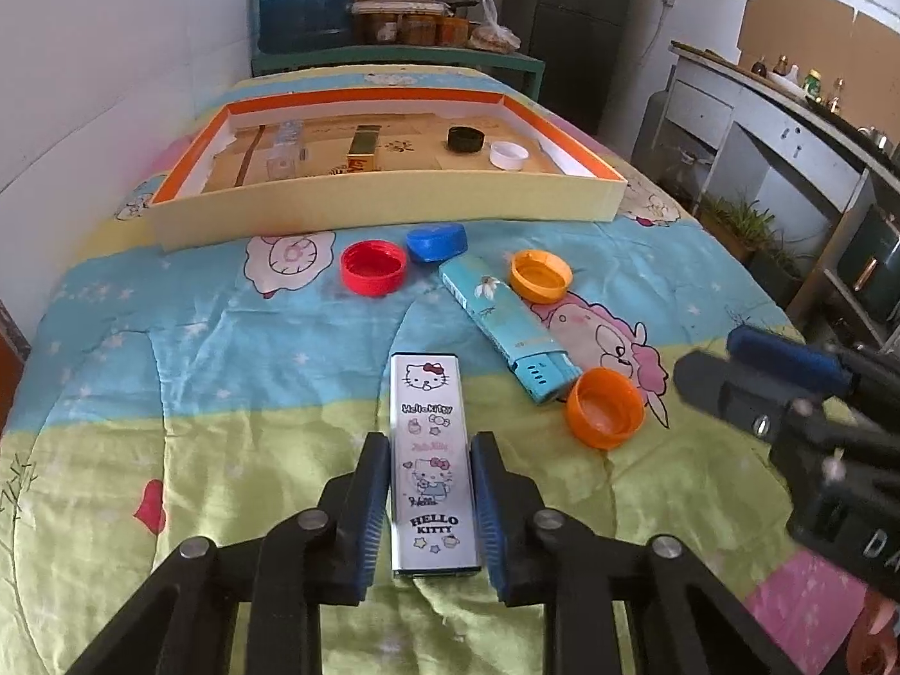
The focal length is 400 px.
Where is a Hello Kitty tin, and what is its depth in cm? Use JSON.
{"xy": [434, 465], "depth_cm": 11.8}
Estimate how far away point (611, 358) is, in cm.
16.6
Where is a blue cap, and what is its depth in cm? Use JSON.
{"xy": [437, 243], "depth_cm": 18.5}
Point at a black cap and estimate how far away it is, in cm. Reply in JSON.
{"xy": [466, 139], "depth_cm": 28.9}
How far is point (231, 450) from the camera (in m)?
0.12
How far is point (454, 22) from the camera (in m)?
0.85
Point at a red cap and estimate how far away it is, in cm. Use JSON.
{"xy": [374, 266], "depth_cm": 18.9}
